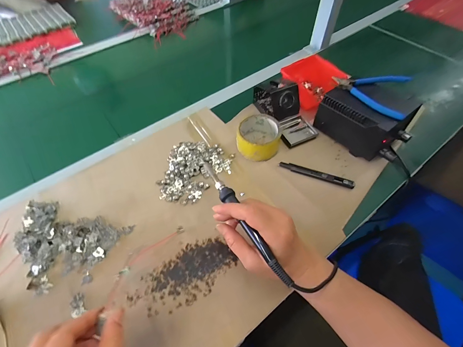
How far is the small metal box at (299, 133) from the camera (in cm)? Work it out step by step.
Opposite edges: (282, 141), (314, 128)
Physical size ≈ 7.4 cm
Size in pixels = sqrt((314 - 282)^2 + (141 - 128)^2) = 35 px
Focal length ≈ 240 px
Distance from the camera = focal length * physical size / size in pixels = 240 * 7.4 / 35 = 50.7 cm
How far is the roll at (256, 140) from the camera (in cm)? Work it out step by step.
Opposite edges: (259, 113), (259, 161)
Physical size ≈ 9.7 cm
Size in pixels = 161 - 113 = 48 px
Distance from the camera = focal length * physical size / size in pixels = 240 * 9.7 / 48 = 48.5 cm
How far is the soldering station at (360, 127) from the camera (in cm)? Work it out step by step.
Opposite edges: (319, 104), (411, 137)
Physical size ≈ 19.5 cm
Size in pixels = sqrt((411 - 319)^2 + (137 - 104)^2) = 98 px
Distance from the camera = focal length * physical size / size in pixels = 240 * 19.5 / 98 = 47.8 cm
